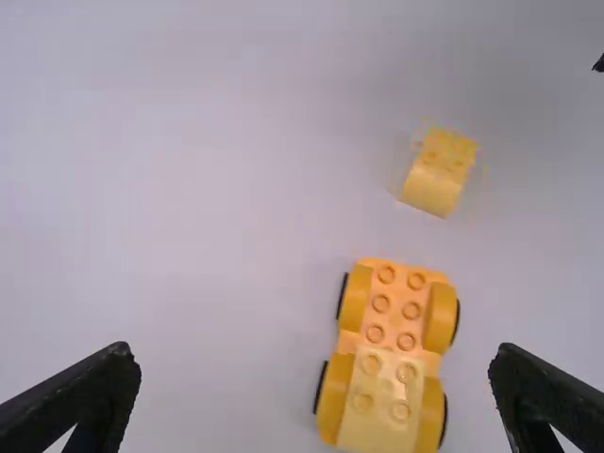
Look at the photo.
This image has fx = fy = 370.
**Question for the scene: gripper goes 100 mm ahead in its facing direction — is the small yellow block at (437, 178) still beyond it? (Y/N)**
Y.

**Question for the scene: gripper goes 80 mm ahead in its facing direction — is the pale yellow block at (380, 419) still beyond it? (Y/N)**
N.

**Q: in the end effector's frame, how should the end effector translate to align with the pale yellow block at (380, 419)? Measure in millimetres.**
Right by 30 mm / down by 68 mm.

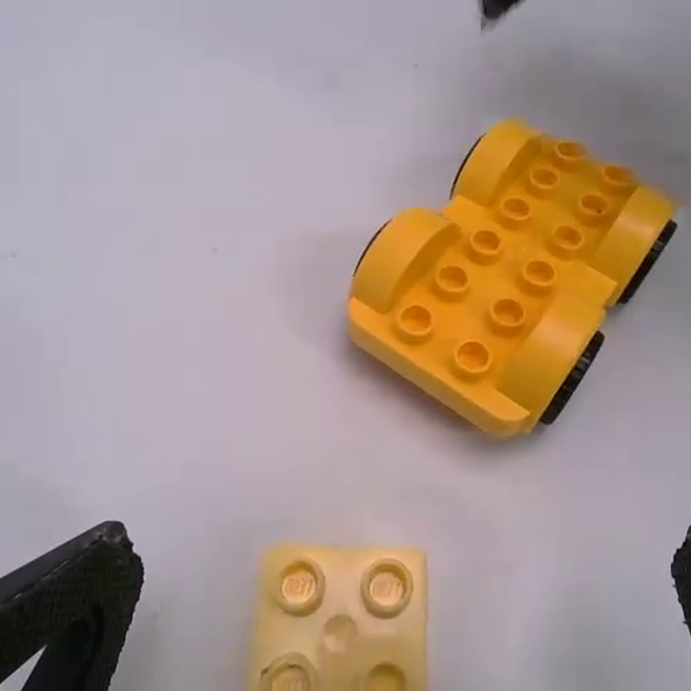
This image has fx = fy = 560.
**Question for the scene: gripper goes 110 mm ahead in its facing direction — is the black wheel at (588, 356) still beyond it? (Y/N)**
N.

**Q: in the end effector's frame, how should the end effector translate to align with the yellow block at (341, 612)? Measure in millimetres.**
Left by 11 mm / down by 15 mm.

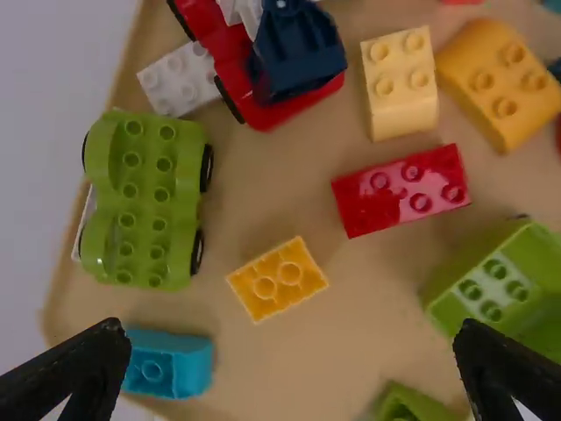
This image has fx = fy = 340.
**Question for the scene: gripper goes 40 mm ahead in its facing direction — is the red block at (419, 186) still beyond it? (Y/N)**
Y.

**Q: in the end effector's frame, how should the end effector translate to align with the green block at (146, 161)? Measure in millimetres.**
Left by 75 mm / up by 18 mm.

